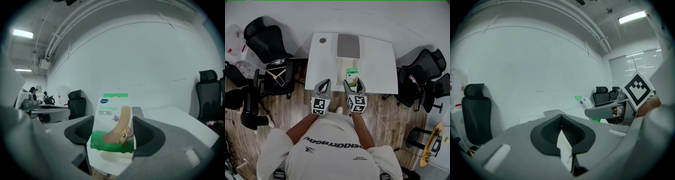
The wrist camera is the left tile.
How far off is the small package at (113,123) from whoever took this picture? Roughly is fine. 3 inches
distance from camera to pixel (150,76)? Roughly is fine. 21 inches
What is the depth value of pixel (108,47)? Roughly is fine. 27 inches
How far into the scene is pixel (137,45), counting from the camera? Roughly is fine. 22 inches
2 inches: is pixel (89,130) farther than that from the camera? yep
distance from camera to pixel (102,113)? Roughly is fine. 4 inches
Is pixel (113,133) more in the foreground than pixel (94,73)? yep
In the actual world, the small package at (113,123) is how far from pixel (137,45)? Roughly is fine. 35 inches
